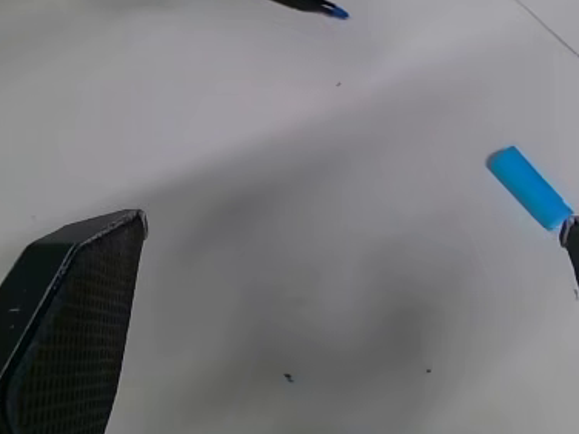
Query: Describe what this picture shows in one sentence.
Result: A bright blue cylindrical object lies on a pale surface near the right edge, with a dark gripper finger at the lower left and a dark item with a blue tip at the top.
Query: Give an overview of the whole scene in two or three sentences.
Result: The view looks onto a whitish-grey surface with soft shadows and a few small dark specks. A black, textured gripper finger enters from the lower left, and another dark part shows at the right edge. A bright blue cylindrical piece sits at the right, and a dark object with a blue tip is partly visible at the top.
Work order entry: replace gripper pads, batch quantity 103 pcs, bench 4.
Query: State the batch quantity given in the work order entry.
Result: The batch quantity is 103 pcs.
Query: In this picture, how far from the camera is the point near (530, 186), in inches? Don't use digits.
Result: Nine inches
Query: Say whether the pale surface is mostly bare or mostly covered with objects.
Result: Mostly bare
Query: Please identify which of the spot at (267, 319) and the spot at (93, 396) is nearest the camera.
Result: The spot at (93, 396)
